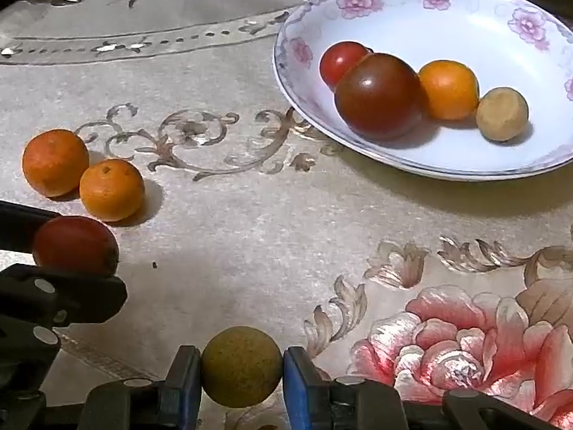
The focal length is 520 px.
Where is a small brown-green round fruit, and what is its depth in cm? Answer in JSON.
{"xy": [241, 364], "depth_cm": 13.4}
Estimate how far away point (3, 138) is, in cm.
29.3
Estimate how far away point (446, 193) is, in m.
0.232
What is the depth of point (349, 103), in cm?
23.2
